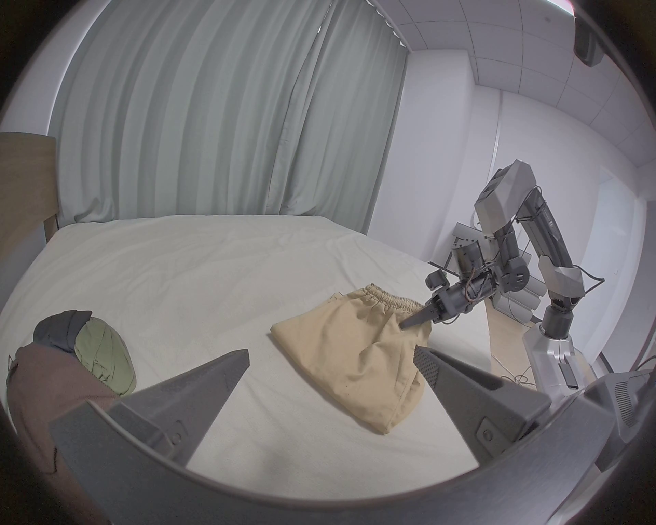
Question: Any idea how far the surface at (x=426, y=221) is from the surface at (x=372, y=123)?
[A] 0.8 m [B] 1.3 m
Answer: [B] 1.3 m

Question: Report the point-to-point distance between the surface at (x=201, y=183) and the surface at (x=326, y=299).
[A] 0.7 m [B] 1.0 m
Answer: [B] 1.0 m

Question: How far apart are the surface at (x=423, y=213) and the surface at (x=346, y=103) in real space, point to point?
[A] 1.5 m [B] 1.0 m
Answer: [A] 1.5 m

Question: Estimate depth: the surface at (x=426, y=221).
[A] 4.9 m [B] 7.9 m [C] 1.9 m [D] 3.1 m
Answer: [C] 1.9 m

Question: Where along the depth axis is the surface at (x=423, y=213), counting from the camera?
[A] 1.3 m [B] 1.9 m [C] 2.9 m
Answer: [B] 1.9 m

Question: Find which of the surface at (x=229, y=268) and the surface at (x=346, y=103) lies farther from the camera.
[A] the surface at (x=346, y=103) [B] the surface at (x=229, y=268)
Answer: [A] the surface at (x=346, y=103)

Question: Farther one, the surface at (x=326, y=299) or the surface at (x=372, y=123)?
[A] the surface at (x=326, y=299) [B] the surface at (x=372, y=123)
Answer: [B] the surface at (x=372, y=123)

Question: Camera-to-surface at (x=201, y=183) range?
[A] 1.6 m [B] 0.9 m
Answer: [B] 0.9 m

